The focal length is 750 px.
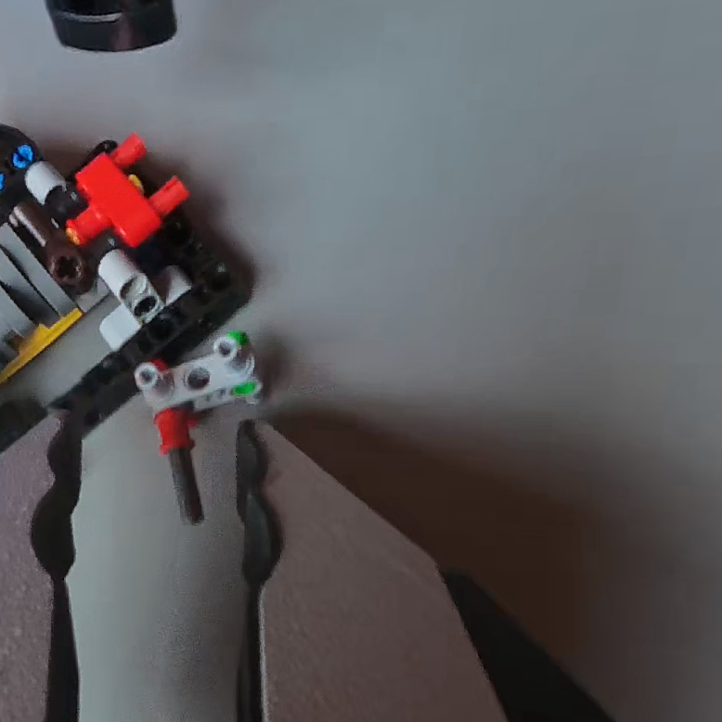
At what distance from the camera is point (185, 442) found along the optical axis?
14.7 cm

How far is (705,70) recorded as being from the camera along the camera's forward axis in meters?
0.193

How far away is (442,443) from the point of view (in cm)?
16.0

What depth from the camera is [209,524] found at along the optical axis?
0.153 metres

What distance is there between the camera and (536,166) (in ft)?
0.609

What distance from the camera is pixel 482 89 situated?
195mm

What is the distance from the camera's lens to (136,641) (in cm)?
14.3
